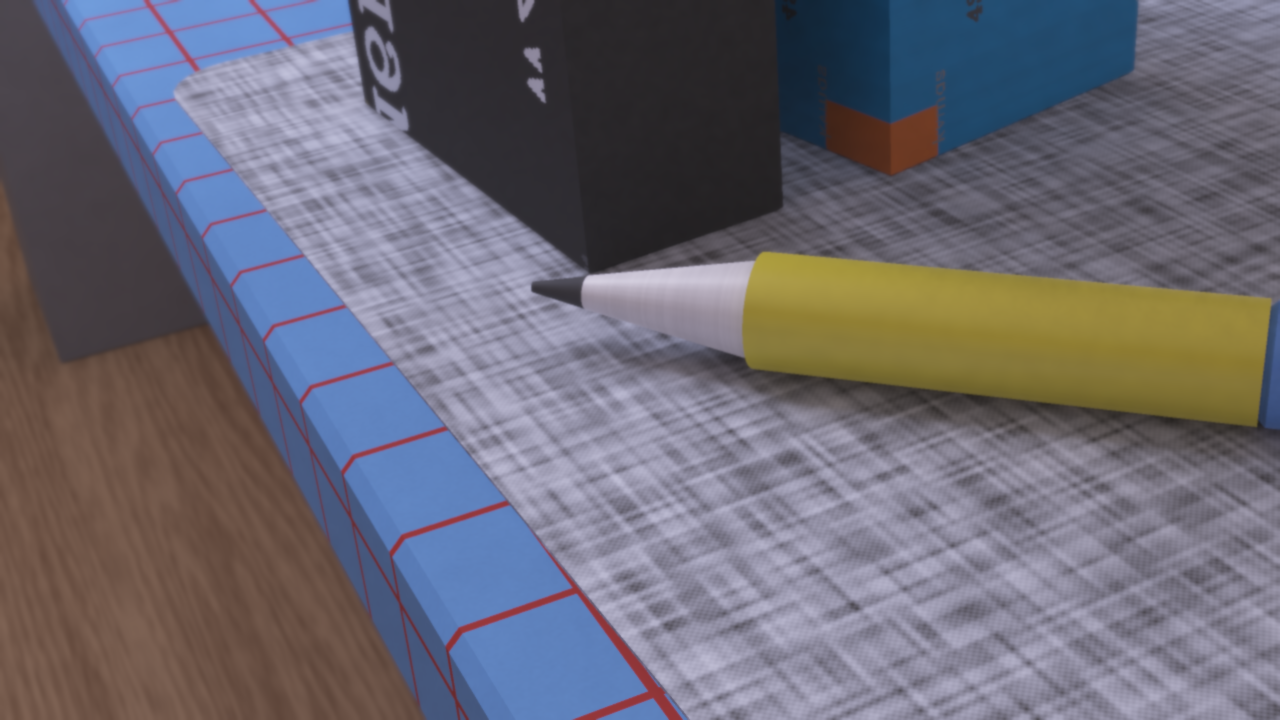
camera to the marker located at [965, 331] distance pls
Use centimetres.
Approximately 23.3 cm.
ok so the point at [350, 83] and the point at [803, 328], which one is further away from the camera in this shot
The point at [350, 83].
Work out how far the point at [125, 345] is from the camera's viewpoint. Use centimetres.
Approximately 190.1 cm.
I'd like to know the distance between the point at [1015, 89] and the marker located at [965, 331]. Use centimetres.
Approximately 9.7 cm.
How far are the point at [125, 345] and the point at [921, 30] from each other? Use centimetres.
Approximately 171.4 cm.
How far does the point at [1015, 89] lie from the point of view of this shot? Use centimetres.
Approximately 31.6 cm.
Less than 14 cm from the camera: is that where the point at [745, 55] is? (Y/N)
N.
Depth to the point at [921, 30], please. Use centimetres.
Approximately 29.6 cm.
